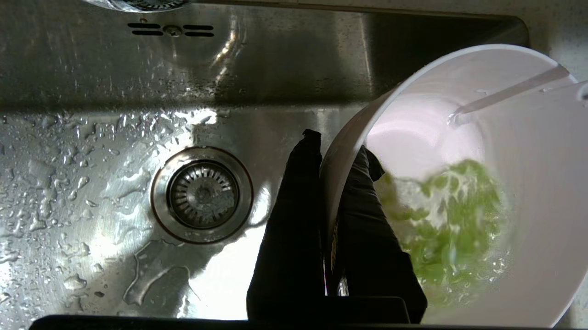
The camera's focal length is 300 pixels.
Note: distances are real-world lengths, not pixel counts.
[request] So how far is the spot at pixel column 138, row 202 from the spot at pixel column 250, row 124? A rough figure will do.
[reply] 16 centimetres
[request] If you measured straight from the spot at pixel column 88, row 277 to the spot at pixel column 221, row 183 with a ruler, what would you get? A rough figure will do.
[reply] 17 centimetres
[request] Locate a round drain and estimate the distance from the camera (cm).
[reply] column 202, row 195, 36 centimetres
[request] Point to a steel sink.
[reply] column 91, row 91
